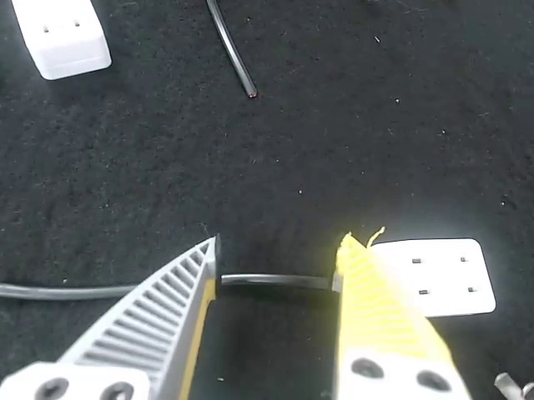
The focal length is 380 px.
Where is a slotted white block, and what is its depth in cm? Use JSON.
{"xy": [438, 277], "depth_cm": 14.7}
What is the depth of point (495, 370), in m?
0.16
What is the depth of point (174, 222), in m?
0.16
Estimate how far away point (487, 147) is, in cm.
20.2
